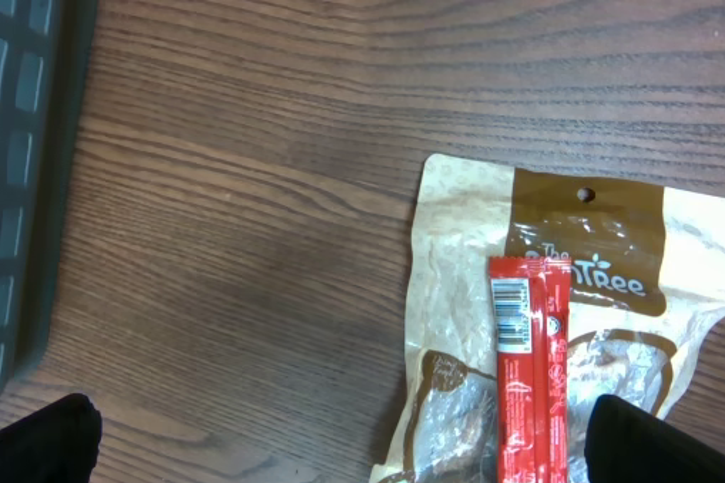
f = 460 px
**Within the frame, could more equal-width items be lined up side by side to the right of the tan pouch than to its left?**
No.

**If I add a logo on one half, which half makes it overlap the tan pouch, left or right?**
Right.

